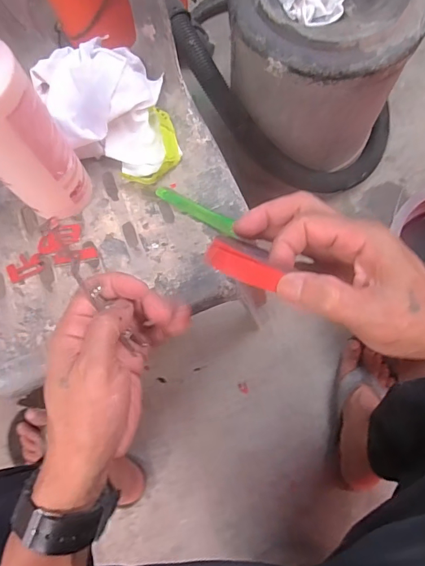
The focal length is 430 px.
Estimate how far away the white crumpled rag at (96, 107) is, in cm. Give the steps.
Edge pixels: (96, 38), (96, 158)
True size ≈ 14.7 cm
Size in pixels = 158 − 38 = 120 px
Depth = focal length × true size ÷ size in pixels = 430 × 14.7 ÷ 120 = 52.7 cm
